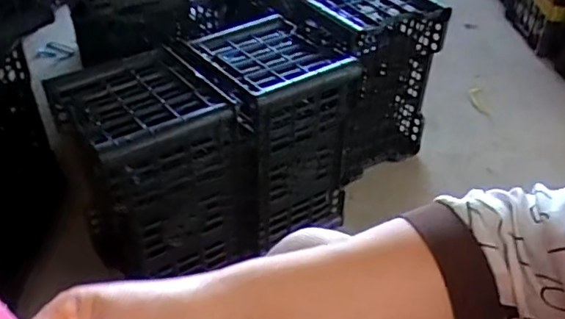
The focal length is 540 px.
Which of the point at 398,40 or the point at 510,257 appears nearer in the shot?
the point at 510,257

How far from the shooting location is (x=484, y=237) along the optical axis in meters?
0.353

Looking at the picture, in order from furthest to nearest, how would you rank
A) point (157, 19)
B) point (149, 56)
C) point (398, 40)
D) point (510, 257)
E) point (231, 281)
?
point (398, 40) > point (157, 19) > point (149, 56) > point (510, 257) > point (231, 281)

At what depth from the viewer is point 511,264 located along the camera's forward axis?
1.144 ft

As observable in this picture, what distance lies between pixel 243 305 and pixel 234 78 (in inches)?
27.87

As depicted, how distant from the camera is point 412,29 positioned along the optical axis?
144.7cm

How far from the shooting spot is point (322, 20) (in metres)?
1.369

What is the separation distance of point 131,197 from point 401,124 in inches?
37.83

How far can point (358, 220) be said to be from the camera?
1.300m

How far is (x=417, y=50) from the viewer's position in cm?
147.5

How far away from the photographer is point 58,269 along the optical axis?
1120mm

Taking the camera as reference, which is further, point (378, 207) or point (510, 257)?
point (378, 207)

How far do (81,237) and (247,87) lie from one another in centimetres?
51.7

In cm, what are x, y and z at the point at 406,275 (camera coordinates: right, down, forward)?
(8.1, 7.5, 35.3)

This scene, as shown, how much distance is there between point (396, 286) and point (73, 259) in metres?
0.946

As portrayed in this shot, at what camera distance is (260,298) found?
317 millimetres

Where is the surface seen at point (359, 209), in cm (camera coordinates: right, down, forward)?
(18.9, 12.3, 132.3)

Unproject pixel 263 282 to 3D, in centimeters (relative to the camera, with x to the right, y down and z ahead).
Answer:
(-1.1, 7.2, 31.9)

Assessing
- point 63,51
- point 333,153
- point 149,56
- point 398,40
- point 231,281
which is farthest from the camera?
point 63,51

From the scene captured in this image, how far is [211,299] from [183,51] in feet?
2.663

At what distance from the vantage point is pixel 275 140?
1.014 m

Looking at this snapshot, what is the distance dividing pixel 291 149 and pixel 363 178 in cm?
46.0
